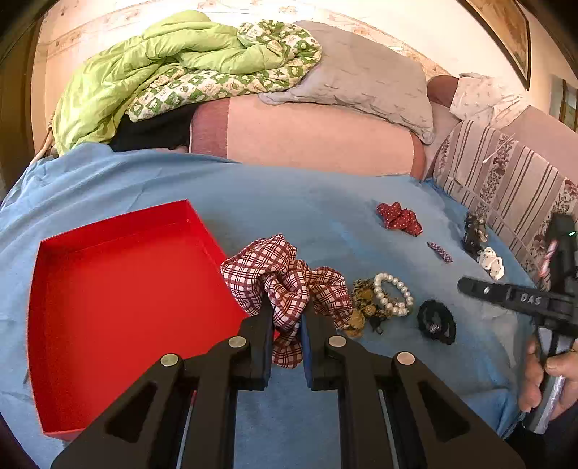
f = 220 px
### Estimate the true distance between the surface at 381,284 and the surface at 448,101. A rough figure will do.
Around 93 centimeters.

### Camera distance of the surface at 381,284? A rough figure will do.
Around 28 centimeters.

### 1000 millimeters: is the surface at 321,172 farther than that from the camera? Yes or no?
No.

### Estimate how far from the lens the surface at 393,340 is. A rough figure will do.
Around 21 centimeters.

